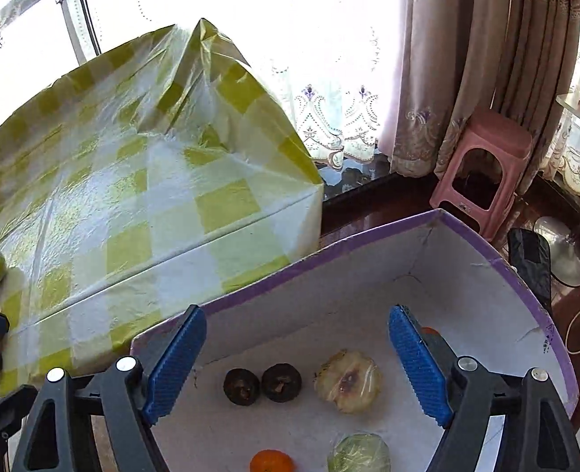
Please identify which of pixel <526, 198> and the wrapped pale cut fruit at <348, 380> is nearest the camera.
wrapped pale cut fruit at <348, 380>

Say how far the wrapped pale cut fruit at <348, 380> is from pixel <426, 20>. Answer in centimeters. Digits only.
93.2

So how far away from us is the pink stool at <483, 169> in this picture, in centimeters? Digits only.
107.7

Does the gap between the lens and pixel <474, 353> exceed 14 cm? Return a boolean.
True

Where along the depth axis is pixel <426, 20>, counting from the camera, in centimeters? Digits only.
56.1

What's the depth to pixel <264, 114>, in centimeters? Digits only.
26.3

